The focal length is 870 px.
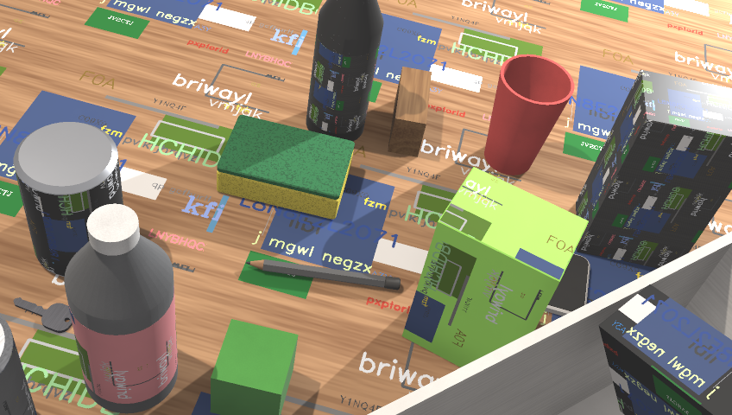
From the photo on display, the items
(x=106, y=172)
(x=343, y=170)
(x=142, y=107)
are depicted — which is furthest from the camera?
(x=142, y=107)

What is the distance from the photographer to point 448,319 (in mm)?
664

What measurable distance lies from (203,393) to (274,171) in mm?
208

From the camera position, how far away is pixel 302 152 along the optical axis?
2.568 ft

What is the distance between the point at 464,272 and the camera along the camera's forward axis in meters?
0.62

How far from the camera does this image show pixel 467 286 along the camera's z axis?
2.062 feet

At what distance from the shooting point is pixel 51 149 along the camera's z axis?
2.109 feet

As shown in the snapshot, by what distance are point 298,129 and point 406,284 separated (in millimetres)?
178

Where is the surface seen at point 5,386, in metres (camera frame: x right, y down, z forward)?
(-0.218, 0.108, 0.526)

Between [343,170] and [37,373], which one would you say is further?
[343,170]

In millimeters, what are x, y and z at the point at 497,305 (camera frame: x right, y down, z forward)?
(95, 71, 626)

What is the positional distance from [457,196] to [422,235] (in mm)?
171

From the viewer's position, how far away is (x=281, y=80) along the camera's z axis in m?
0.89

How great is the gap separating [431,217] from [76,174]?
0.32 metres

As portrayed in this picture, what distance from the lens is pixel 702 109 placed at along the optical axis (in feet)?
2.26

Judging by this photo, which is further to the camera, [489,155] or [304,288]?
[489,155]

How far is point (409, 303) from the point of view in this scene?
2.403 ft
